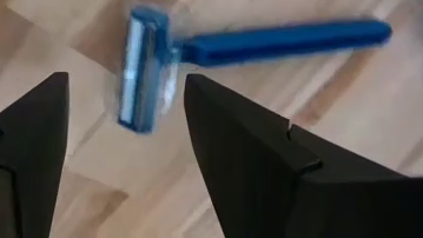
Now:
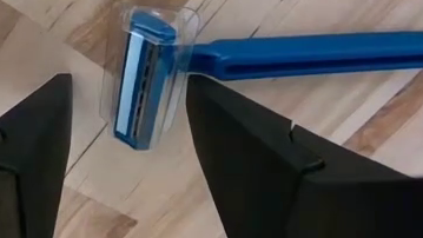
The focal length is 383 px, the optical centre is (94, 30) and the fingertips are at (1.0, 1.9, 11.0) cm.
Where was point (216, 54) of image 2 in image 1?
[199, 46]
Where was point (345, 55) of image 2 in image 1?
[300, 43]
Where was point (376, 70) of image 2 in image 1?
[322, 53]
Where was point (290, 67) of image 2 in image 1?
[257, 55]
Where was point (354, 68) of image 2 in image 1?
[305, 52]
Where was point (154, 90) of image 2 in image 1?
[153, 77]
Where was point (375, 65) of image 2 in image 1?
[321, 49]
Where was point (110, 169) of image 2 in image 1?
[110, 151]
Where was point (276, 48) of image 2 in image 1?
[246, 39]
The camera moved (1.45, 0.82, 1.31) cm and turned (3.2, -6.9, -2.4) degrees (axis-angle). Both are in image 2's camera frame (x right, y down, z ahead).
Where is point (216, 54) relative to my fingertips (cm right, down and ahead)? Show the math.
In image 1: (199, 46)
Lens distortion: small
With the camera's turn undone = (199, 46) rotated by (-3.2, 6.9, 2.4) degrees = (250, 74)
Shift in x = 250 - 216 = 34 px
Pixels from centre = 250 - 94 = 156 px
Depth = (focal length * move right - pixels from centre * move ahead) / shift = (383 * 1.45 - 156 * 1.31) / 34 = (555.35 - 204.36) / 34 = 350.99 / 34 = 10.3 cm
Right of the camera = (x - centre x) * depth / focal length = (216 - 94) * 10.3 / 383 = 3.3 cm
Down from the camera = (y - centre y) * depth / focal length = (54 - 30) * 10.3 / 383 = 0.6 cm
Offset = (right, down, depth) - fingertips = (3.3, 0.6, 10.3) - (1.0, 1.9, 11.0) = (2.3, -1.3, -0.7) cm
Would the fingertips close on that exact spot? maybe
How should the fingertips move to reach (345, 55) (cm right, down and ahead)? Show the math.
In image 1: (300, 43)
Lens distortion: small
With the camera's turn undone = (300, 43) rotated by (-3.2, 6.9, 2.4) degrees = (364, 77)
Shift in y = 77 - 55 = 22 px
Pixels from centre = 77 - 30 = 47 px
Depth = (focal length * move down - pixels from centre * move ahead) / shift = (383 * 0.82 - 47 * 1.31) / 22 = (314.06 - 61.57) / 22 = 252.49 / 22 = 11.5 cm
Right of the camera = (x - centre x) * depth / focal length = (345 - 94) * 11.5 / 383 = 7.5 cm
Down from the camera = (y - centre y) * depth / focal length = (55 - 30) * 11.5 / 383 = 0.8 cm
Offset = (right, down, depth) - fingertips = (7.5, 0.8, 11.5) - (1.0, 1.9, 11.0) = (6.5, -1.1, 0.5) cm
Would the fingertips close on that exact spot? no
